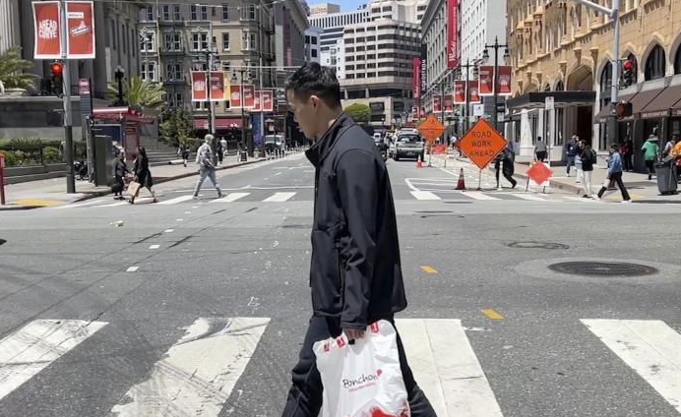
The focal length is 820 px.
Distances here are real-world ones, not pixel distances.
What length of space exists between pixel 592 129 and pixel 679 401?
143ft

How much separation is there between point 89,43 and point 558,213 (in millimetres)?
16306

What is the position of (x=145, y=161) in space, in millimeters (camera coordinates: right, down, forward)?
(-5495, -1312, 22950)

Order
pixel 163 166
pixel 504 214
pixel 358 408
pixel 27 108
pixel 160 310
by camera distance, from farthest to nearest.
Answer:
pixel 163 166 → pixel 27 108 → pixel 504 214 → pixel 160 310 → pixel 358 408

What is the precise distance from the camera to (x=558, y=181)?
97.7 feet

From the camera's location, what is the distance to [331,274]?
3368 millimetres

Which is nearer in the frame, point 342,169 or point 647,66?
point 342,169

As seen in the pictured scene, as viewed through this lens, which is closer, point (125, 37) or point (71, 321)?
point (71, 321)

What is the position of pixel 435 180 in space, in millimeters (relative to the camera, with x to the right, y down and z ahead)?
(3761, -1105, 32678)

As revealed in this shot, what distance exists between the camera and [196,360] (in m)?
6.05

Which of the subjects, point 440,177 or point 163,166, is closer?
point 440,177

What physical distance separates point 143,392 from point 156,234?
350 inches

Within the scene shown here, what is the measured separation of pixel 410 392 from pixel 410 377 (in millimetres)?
67

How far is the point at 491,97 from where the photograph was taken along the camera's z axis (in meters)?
71.2

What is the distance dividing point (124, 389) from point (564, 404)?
2.83 meters

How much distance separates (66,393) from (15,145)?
31.3m

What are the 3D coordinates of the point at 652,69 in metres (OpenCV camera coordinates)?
(13.09, -5.82, 34.95)

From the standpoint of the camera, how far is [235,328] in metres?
7.04

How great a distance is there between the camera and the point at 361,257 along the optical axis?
10.6 ft

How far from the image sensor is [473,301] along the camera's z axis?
8160mm

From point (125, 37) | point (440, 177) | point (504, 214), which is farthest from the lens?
point (125, 37)

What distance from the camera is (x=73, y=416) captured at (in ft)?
15.9

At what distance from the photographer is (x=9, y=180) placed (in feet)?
104
